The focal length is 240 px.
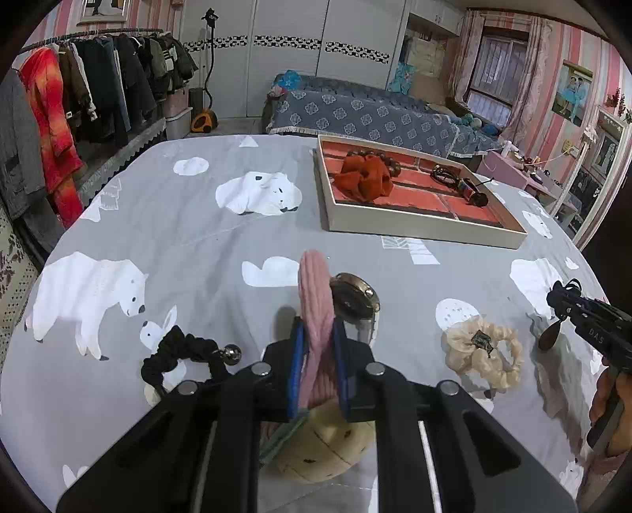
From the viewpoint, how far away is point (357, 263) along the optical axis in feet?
0.78

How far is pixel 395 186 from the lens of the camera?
14.29 inches

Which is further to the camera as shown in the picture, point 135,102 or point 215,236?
point 135,102

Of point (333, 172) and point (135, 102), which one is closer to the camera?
point (333, 172)

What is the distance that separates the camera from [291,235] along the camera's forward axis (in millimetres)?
249

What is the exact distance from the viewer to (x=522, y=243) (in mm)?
320

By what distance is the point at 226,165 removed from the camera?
13.20 inches

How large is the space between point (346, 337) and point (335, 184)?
0.27 meters

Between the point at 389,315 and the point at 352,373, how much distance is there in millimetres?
131

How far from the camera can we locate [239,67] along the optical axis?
2370 millimetres

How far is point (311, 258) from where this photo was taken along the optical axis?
0.14 metres

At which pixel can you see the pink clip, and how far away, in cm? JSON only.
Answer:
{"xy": [315, 311], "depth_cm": 11.5}

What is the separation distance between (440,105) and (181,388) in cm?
410.7

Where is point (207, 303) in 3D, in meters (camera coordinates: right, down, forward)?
(-0.087, 0.036, 0.179)

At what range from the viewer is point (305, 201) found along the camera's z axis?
295 mm

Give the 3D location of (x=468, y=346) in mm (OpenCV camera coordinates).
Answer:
(127, 73, 165)

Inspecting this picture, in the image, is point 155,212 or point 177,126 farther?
point 177,126

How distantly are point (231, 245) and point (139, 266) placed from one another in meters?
0.10
